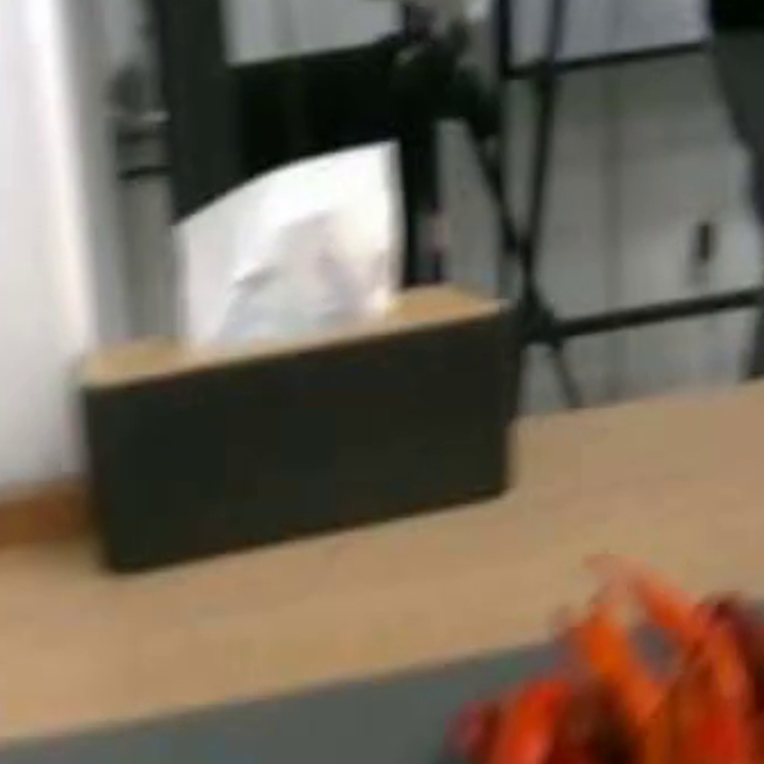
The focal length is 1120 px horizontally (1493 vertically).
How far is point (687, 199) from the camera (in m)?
2.76
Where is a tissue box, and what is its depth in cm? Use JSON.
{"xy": [222, 450], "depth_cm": 57.0}
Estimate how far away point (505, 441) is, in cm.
60.0
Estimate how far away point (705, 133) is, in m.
2.71
